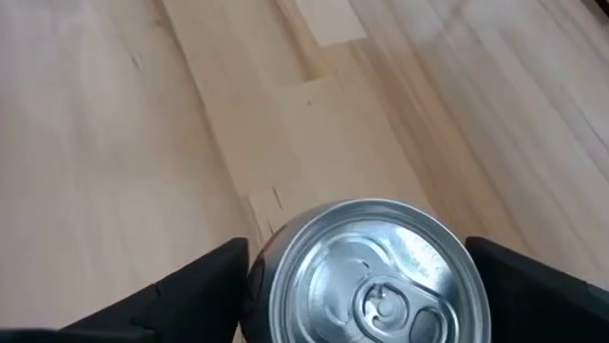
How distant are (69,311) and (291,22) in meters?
0.229

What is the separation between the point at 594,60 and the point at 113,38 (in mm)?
384

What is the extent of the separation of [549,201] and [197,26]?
0.897ft

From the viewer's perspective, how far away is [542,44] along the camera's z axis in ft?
1.018

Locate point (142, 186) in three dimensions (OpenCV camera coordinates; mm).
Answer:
(-91, 9, 214)

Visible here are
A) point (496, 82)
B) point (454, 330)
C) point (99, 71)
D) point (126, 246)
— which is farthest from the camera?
point (496, 82)

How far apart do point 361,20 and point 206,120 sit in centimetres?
14.7

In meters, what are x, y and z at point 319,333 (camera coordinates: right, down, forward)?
(0.003, 0.036, 0.081)

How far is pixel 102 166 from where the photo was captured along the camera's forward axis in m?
0.216

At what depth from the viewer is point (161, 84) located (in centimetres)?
24.4

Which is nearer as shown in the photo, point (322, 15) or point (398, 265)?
point (398, 265)

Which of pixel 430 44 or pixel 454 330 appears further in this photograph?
pixel 430 44

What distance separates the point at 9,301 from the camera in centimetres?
18.3

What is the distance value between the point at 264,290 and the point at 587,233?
0.257m

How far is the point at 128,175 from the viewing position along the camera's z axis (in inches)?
8.51

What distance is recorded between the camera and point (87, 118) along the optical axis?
0.746 ft

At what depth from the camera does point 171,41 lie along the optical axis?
0.258m

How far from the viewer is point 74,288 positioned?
0.619 ft

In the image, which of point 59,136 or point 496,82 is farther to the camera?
point 496,82

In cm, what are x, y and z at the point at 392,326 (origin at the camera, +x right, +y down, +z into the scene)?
(2.1, 3.6, 8.4)

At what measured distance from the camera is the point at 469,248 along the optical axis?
0.329ft

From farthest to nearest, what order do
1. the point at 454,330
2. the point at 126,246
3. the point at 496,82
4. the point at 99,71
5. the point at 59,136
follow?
the point at 496,82 → the point at 99,71 → the point at 59,136 → the point at 126,246 → the point at 454,330

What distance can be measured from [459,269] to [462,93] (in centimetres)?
21.9
